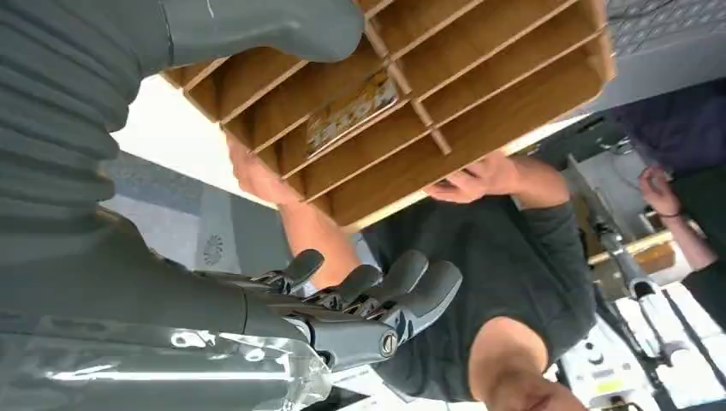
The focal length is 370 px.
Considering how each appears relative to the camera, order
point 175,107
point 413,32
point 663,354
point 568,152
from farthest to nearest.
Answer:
point 568,152 > point 663,354 > point 175,107 > point 413,32

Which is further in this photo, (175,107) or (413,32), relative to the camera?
(175,107)

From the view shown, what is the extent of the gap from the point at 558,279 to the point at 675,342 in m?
1.165

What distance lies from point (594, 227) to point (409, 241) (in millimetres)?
1370

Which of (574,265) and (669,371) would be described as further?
(669,371)

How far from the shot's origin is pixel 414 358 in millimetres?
691

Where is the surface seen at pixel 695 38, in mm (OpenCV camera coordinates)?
(357, -182, 396)

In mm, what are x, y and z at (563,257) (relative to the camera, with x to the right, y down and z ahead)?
(376, 92, 693)

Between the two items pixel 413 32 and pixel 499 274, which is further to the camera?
pixel 499 274

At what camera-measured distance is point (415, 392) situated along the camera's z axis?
0.699 meters

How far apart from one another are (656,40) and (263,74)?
0.407 m

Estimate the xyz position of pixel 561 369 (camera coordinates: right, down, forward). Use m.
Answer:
(0.796, 0.651, 1.480)

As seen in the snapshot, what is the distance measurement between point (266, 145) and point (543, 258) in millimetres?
645

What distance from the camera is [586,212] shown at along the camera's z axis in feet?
6.127

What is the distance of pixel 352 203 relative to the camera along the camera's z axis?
26.3 centimetres

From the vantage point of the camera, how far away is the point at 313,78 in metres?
0.214

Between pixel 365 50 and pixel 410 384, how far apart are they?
0.654 meters

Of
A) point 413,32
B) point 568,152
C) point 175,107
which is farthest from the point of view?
point 568,152

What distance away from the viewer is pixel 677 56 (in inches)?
16.22

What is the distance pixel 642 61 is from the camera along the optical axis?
0.399m

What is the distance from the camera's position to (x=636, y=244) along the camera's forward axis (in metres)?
1.932

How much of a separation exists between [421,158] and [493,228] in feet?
1.769

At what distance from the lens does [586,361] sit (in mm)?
1457
